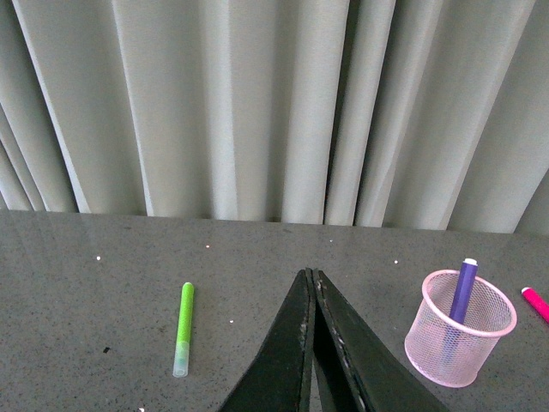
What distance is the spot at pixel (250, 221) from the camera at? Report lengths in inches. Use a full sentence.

From the viewpoint of this photo, the spot at pixel (250, 221) is 25.4 in away.

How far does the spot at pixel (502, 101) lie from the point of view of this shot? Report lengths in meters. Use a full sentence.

From the lens, the spot at pixel (502, 101) is about 0.559 m away.

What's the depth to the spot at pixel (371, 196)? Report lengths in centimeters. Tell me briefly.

The spot at pixel (371, 196) sits 61.8 cm from the camera.

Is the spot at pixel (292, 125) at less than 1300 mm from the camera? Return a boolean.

True

